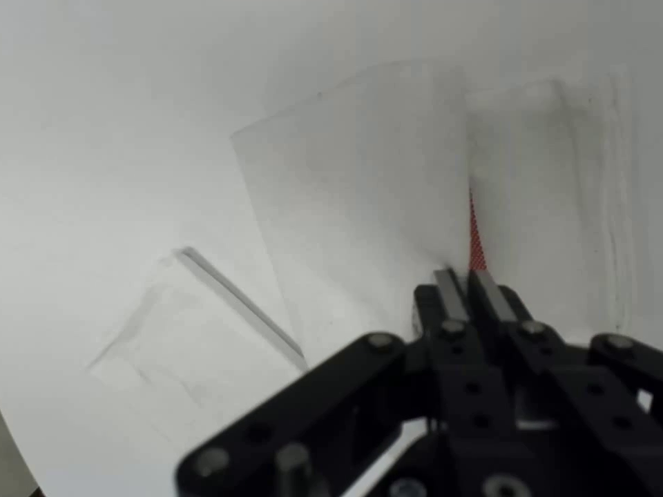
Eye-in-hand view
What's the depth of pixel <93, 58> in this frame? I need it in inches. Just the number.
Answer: 12.3
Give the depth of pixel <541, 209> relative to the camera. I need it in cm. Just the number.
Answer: 26.0
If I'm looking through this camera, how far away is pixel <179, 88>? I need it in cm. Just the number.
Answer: 30.1
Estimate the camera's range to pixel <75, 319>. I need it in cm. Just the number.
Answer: 40.6
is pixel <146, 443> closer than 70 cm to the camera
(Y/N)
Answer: Y
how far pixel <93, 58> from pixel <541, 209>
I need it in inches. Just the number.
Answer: 10.7
